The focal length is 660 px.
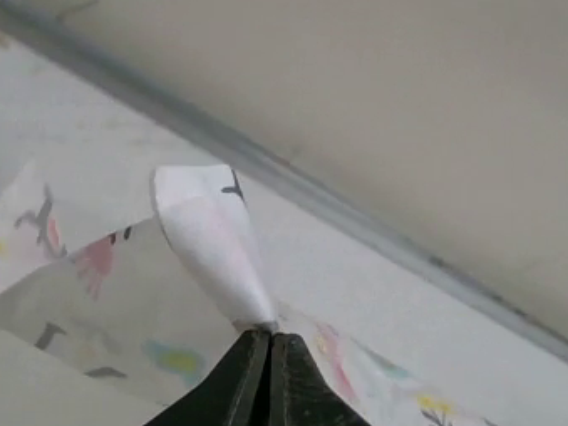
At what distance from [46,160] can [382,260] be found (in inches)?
13.00

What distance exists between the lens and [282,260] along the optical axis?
60.0cm

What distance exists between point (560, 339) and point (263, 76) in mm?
451

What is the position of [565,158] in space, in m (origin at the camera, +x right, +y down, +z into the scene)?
(0.243, -0.047, 0.566)

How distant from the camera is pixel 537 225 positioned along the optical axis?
0.634m

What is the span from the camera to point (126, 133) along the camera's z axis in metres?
0.590

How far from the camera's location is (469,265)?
70.4 cm

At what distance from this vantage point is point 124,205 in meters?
0.551

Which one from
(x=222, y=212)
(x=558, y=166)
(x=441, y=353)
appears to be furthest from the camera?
(x=441, y=353)

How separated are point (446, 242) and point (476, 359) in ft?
0.410

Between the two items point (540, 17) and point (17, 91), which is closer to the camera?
point (540, 17)

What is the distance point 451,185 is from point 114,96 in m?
0.322

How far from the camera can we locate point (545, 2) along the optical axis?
46.8cm

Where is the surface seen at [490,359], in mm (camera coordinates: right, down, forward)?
(213, 151, 663)

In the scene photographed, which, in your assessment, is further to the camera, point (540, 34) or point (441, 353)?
point (441, 353)

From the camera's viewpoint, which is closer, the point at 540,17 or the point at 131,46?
the point at 540,17

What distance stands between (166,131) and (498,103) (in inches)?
11.49

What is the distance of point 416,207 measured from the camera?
2.161 ft

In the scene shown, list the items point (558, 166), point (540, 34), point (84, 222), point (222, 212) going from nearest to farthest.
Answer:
point (222, 212) < point (540, 34) < point (84, 222) < point (558, 166)

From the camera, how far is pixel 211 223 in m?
0.153

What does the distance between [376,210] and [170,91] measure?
235 mm

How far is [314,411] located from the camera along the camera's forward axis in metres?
0.092

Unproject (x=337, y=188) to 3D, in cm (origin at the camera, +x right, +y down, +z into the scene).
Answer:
(5.4, -2.4, 66.7)
